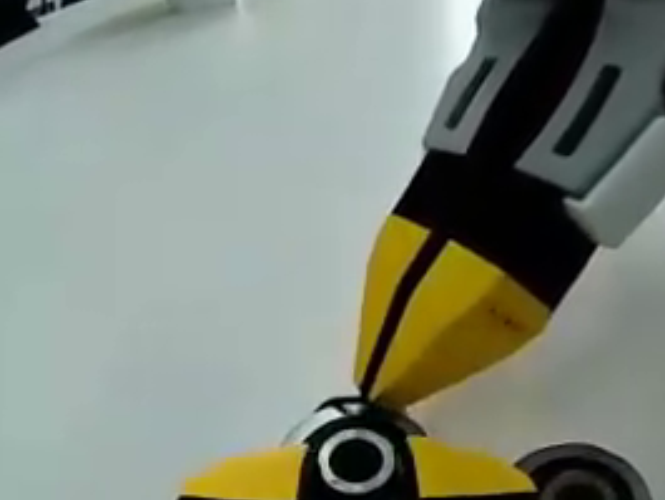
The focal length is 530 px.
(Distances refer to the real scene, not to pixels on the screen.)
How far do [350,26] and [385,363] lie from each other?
50.2 cm

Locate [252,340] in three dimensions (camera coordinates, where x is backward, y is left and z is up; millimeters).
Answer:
(-193, 30, -34)

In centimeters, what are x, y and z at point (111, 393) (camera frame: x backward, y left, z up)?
(-17.6, 8.0, -5.3)

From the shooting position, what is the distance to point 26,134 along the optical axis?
1.288 feet

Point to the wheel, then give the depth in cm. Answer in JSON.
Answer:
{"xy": [355, 463], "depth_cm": 12.8}

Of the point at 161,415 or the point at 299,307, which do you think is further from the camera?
the point at 299,307

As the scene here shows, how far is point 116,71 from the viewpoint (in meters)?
0.507

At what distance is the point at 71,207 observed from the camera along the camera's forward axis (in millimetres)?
285

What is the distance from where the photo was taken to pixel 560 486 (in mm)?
113

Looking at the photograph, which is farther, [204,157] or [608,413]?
[204,157]

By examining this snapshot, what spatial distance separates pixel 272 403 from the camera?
17.0 centimetres

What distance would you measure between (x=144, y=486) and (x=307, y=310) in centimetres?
9.1

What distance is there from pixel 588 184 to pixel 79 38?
796mm

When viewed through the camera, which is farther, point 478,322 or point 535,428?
point 535,428

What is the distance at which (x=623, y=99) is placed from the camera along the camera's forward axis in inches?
4.03

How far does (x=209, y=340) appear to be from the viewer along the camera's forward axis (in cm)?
19.4

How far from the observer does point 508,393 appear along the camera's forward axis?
16.2cm

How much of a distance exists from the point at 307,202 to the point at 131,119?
203mm
